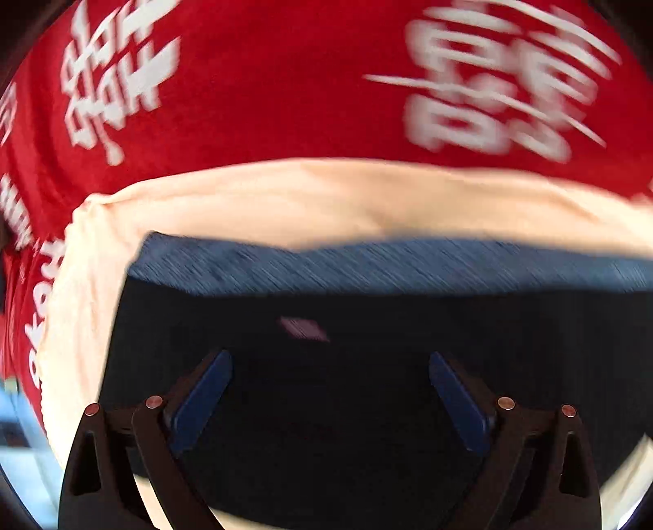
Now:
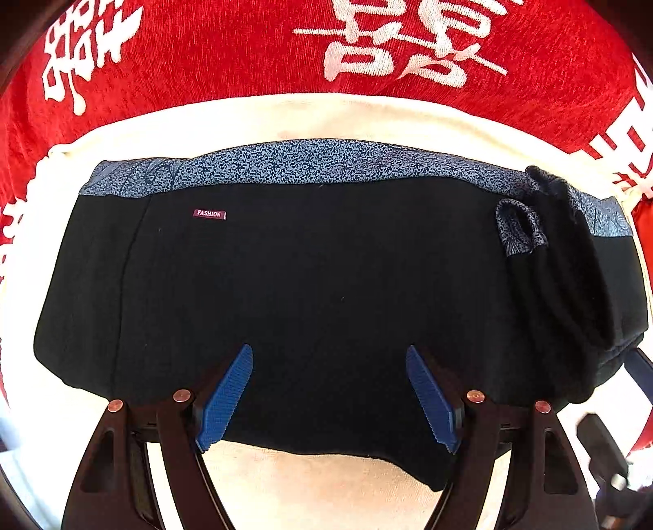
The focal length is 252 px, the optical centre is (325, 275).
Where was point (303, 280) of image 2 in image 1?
[380, 360]
